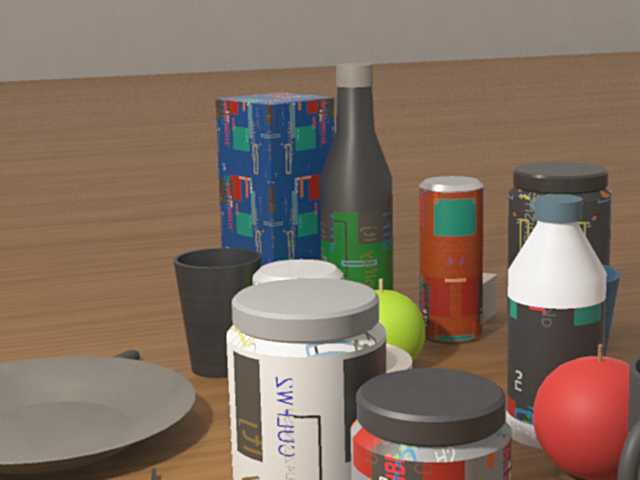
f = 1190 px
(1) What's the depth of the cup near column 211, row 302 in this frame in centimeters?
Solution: 90.1 centimeters
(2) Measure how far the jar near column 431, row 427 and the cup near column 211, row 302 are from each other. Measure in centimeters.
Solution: 38.8 centimeters
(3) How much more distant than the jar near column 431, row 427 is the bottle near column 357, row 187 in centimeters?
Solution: 41.6 centimeters
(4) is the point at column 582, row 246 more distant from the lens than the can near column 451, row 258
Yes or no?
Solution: no
